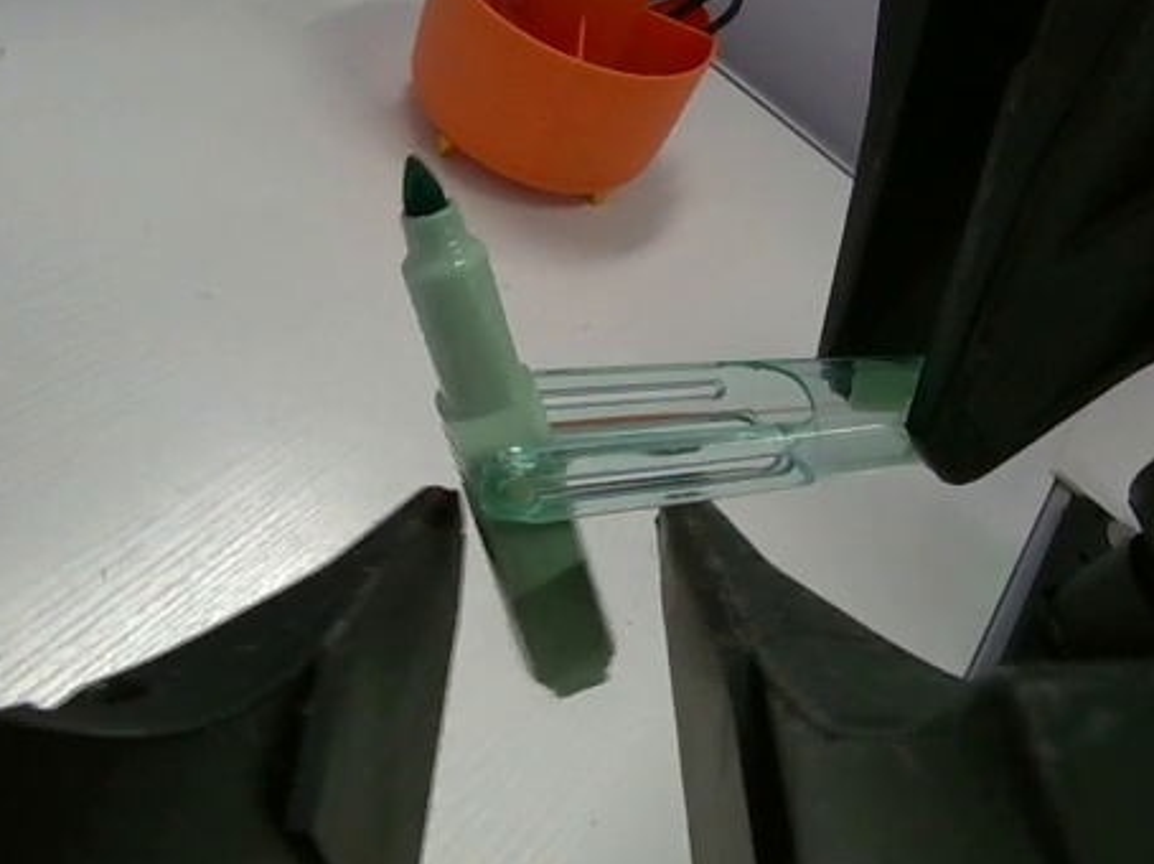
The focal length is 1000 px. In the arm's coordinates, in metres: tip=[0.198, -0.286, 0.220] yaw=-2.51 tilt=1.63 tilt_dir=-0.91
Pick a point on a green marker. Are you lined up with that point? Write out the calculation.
Green marker: pixel (489, 400)
Where the gripper would land if lowered straight down: (555, 503)
Error right in the picture ≈ -0.018 m
Error up in the picture ≈ -0.006 m, after correcting for the viewing angle (in raw pixels, the point is above the landing spot)
Picture right, in the arm's axes = (cos(yaw), sin(yaw)) = (cos(-2.51), sin(-2.51)) = (-0.807, -0.590)
Picture up, in the arm's axes = (-sin(yaw), cos(yaw)) = (0.590, -0.807)
Move = error right × picture right + error up × picture up = -0.018 × (-0.807, -0.590) + (-0.006) × (0.590, -0.807) = (0.011, 0.015) m
New position = tip + move = (0.198, -0.286) + (0.011, 0.015) = (0.209, -0.271) m
Length of the move = √(0.011² + 0.015²) = 0.019 m
Lined up (within 0.02 m)? 0.019 < 0.02, so yes
